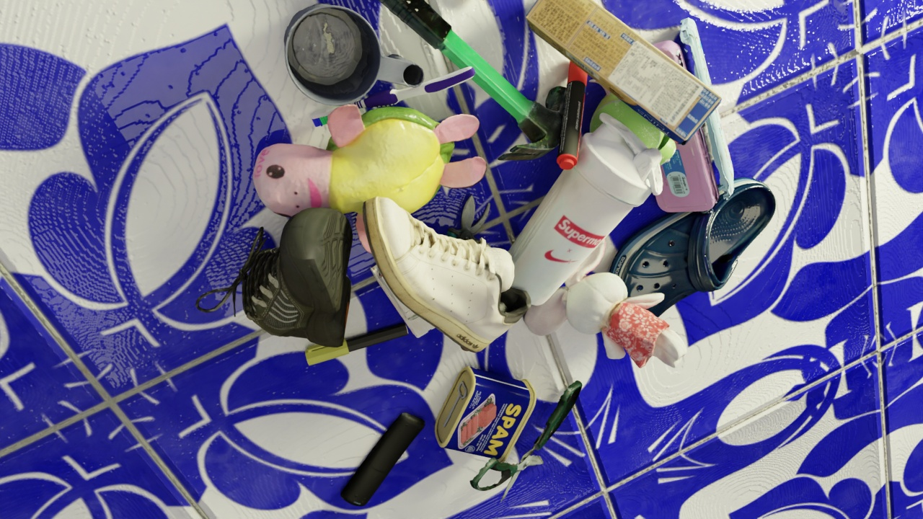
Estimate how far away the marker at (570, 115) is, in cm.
70.1
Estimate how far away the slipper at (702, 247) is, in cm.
83.2
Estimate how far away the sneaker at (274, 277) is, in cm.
66.6
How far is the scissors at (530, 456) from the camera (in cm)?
87.7
